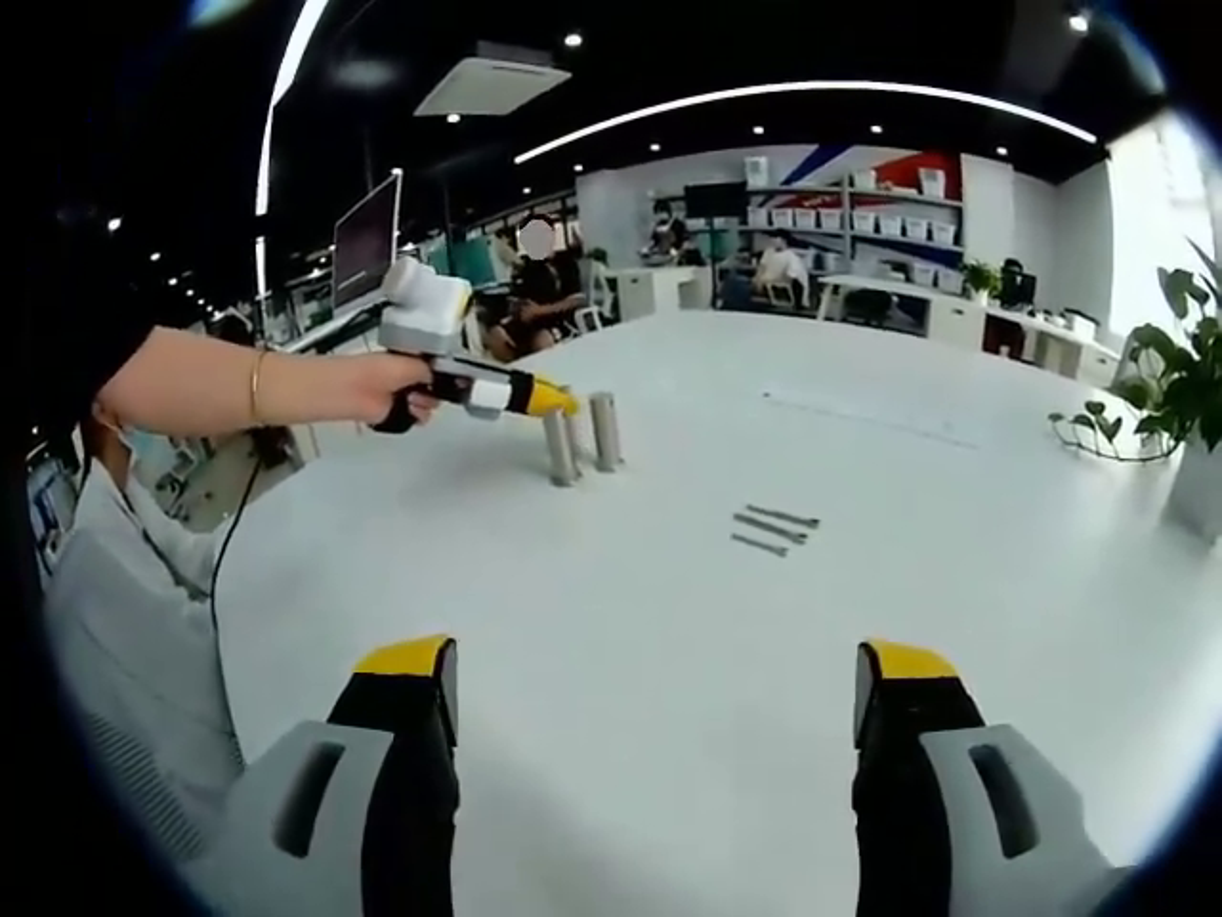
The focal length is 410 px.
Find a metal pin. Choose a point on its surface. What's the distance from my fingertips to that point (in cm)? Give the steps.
Where the fingertips would meet: at (649, 652), depth ≈ 12.5 cm
Metal pin: at (554, 421), depth ≈ 30.5 cm
Forward = object depth - fingertip depth = 30.5 - 12.5 = 18.0 cm
Right of the fingertips ≈ -6.7 cm
Down from the fingertips ≈ -9.7 cm
Total distance = √(forward² + right² + down²) = √(18.0² + (-6.7)² + (-9.7)²) = 21.5 cm
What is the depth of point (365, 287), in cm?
60.6
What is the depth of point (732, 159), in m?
4.351
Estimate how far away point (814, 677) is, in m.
0.160
